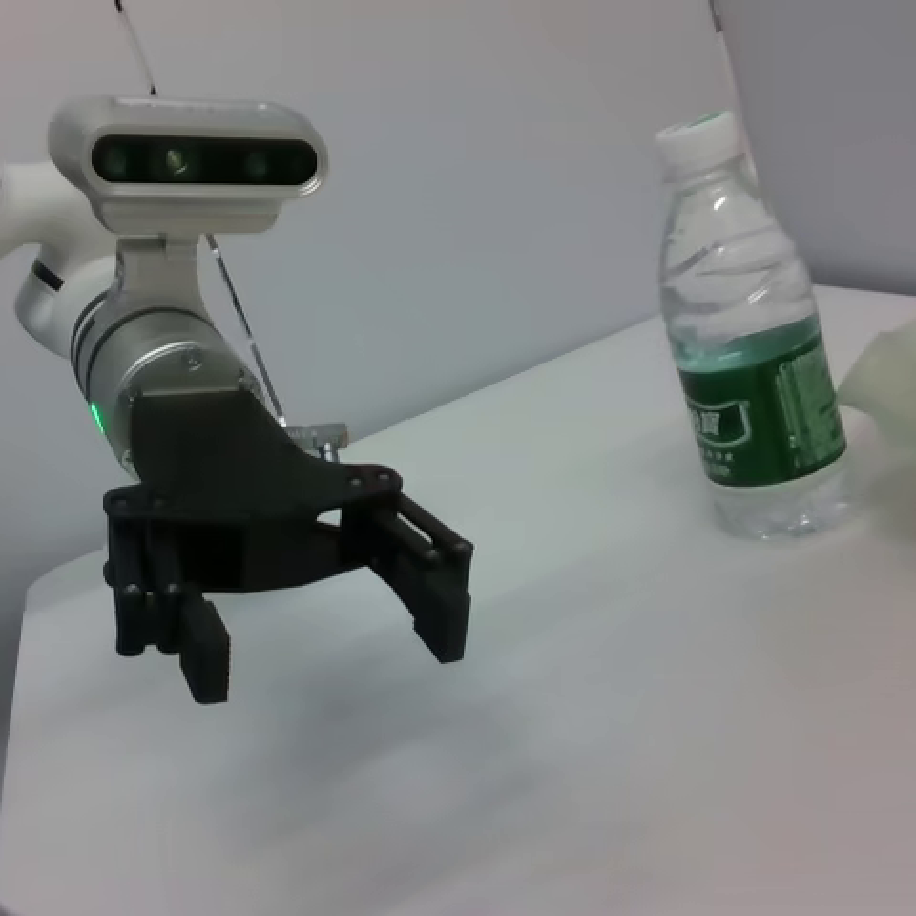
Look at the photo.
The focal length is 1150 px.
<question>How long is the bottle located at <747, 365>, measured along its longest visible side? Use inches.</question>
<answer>7.0 in</answer>
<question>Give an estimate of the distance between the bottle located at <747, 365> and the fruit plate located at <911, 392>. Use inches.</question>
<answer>3.3 in</answer>
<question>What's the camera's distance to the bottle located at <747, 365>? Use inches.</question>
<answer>18.4 in</answer>
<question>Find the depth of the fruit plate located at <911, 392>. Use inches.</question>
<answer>19.5 in</answer>
